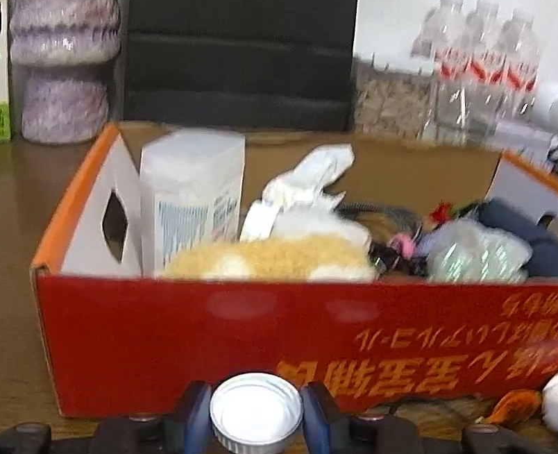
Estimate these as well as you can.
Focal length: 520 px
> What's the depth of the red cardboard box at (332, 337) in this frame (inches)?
I'd say 7.5 inches.
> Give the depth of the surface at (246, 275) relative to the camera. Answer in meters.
Somewhere near 0.218 meters.
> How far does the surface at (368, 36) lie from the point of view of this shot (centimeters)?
67.4 centimeters, roughly.
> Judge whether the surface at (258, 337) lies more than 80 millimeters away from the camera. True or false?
true
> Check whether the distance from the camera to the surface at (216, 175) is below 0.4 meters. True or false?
true
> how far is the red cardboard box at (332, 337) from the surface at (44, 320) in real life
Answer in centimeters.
Looks like 10.6 centimeters.
